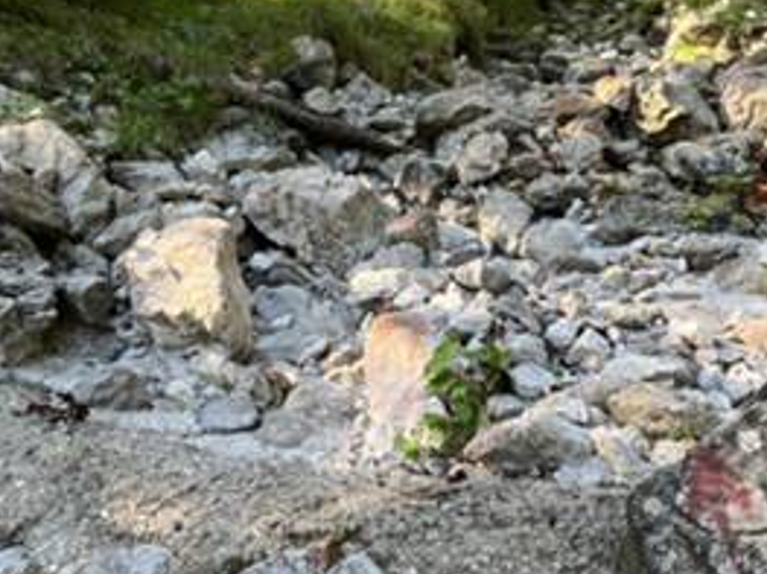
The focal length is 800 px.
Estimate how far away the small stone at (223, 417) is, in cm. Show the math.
Endpoints: (194, 416), (261, 416)
Real span ≈ 26.7 cm
Apparent span = 261 - 194 = 67 px
Distance from the camera = focal length * real span / apparent span = 800 * 26.7 / 67 = 318.8 cm
